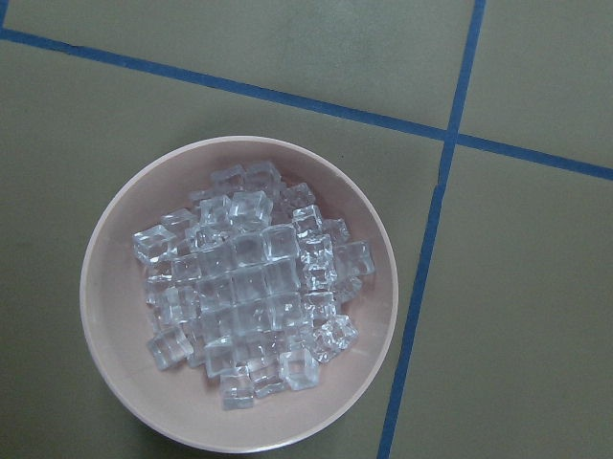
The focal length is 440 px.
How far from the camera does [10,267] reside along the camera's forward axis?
1.218ft

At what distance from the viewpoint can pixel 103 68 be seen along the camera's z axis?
0.380m

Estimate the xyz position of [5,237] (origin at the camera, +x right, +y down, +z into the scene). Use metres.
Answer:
(-0.255, 0.008, 0.372)

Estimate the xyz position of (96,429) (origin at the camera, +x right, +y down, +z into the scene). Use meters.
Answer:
(-0.177, 0.169, 0.369)

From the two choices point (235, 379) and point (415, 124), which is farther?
point (415, 124)

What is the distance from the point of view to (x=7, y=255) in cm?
37.2

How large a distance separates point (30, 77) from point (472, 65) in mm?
384

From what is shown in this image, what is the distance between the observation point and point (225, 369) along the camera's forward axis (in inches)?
12.77

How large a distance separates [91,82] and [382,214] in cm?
27.5

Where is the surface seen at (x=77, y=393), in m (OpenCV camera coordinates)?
(-0.193, 0.139, 0.370)

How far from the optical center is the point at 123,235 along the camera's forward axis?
1.008 feet

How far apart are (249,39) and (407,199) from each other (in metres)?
0.196

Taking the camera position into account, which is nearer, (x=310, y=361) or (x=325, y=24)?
(x=310, y=361)

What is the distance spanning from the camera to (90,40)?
38.0 cm

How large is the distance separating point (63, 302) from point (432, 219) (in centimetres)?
32.2

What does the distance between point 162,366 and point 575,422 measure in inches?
13.90

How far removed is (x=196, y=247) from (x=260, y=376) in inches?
4.21

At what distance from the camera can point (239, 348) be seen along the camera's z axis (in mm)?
324

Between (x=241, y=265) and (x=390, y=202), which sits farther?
(x=390, y=202)

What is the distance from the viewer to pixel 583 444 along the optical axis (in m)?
0.386

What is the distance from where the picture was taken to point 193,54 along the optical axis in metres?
0.383
